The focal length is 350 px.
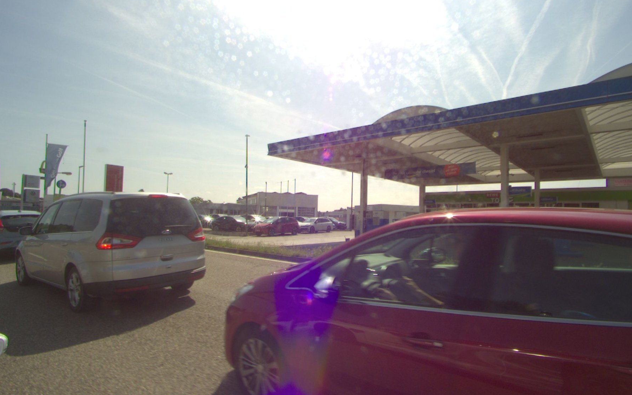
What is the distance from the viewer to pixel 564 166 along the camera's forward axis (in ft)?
73.3

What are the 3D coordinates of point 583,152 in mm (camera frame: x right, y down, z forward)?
(13934, -2252, 18138)

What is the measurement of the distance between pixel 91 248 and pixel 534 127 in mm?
15255

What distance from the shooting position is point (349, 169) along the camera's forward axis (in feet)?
86.3

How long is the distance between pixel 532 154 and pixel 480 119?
820 centimetres

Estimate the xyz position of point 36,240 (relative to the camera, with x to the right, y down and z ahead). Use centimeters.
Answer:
(-498, 74, 615)

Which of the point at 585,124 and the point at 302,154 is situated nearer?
the point at 585,124

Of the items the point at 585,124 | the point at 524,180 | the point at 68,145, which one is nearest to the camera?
the point at 585,124

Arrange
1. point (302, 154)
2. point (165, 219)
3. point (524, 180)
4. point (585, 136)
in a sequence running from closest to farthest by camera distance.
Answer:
point (165, 219)
point (585, 136)
point (302, 154)
point (524, 180)

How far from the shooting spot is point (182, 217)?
6.02 metres

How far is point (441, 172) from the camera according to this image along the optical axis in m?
19.4

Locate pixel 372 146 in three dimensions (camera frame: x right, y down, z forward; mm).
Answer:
(2956, -2547, 18185)

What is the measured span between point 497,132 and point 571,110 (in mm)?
3361

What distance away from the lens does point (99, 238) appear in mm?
4670

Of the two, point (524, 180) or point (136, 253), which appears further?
point (524, 180)

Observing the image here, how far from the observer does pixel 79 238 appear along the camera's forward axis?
4.97 meters

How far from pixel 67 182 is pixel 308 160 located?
60.0 feet

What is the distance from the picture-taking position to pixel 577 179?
28101mm

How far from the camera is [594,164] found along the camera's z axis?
2115cm

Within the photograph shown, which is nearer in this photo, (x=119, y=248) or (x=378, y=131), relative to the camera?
(x=119, y=248)

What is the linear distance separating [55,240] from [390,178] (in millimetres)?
18123

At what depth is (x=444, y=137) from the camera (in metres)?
20.2

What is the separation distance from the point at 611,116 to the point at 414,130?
8483 mm
